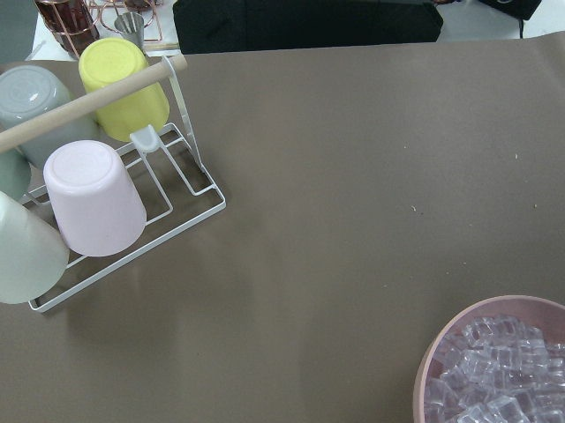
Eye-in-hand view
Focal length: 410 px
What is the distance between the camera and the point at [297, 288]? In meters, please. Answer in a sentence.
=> Looking through the camera, the point at [297, 288] is about 0.450 meters away.
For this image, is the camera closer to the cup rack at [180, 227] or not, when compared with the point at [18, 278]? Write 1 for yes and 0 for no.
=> 0
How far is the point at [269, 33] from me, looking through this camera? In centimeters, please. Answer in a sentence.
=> Seen from the camera, the point at [269, 33] lies at a depth of 61.4 centimeters.
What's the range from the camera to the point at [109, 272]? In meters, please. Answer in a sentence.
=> The distance from the camera to the point at [109, 272] is 0.446 meters.
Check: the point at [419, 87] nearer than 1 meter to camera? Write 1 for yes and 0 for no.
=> 1
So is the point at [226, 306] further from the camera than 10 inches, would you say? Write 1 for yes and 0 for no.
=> 1
